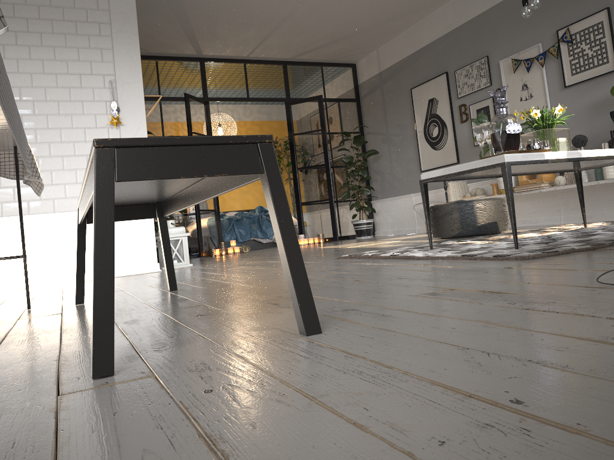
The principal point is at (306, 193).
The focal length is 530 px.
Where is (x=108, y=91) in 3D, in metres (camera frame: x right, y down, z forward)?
(-1.77, -0.91, 4.73)

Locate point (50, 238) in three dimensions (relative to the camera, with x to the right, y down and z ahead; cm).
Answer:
(-215, 37, 443)

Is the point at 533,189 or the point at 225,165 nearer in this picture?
the point at 225,165

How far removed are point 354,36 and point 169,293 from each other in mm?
6201

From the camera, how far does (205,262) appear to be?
5824 mm

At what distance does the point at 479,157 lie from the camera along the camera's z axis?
6029 mm

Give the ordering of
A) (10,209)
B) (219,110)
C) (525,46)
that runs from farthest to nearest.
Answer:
(219,110), (525,46), (10,209)

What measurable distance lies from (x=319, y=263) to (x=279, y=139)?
26.2ft

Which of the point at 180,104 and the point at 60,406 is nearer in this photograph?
the point at 60,406

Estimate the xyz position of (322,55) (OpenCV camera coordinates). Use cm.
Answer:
(25, -223, 855)

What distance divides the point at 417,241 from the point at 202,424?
4.84 metres

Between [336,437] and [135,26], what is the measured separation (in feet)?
16.2

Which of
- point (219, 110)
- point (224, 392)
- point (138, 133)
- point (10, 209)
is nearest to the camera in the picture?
point (224, 392)

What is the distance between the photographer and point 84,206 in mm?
1728

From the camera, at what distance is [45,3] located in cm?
459

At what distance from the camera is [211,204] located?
773 cm

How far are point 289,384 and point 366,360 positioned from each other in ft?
0.51

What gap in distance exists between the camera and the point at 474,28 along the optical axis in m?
6.58

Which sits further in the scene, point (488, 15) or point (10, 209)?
point (488, 15)

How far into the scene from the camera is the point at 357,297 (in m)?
1.67

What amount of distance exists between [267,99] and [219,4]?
2287mm

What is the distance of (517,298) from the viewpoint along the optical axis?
1.33 meters

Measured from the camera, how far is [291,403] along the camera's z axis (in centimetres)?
71
